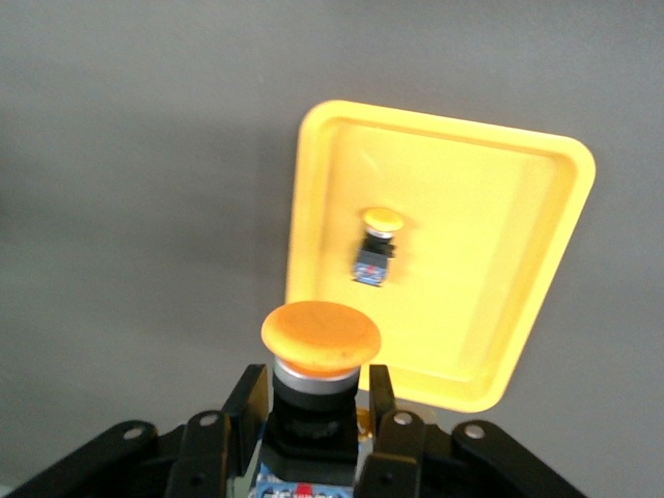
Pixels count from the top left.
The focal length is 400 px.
> Would a 2 cm slot accommodate the yellow button near (324,339) widthwise? (yes/no)
No
> Not the length, the width: how wide is the yellow tray near (490,197), in cm?
Approx. 26.5 cm
> Determine the distance from the yellow button near (324,339) to the yellow tray near (490,197). In cm, please.
Approx. 32.7 cm
> Please compare the yellow button near (324,339) and the yellow tray near (490,197) and say which is nearer to the camera.
The yellow button
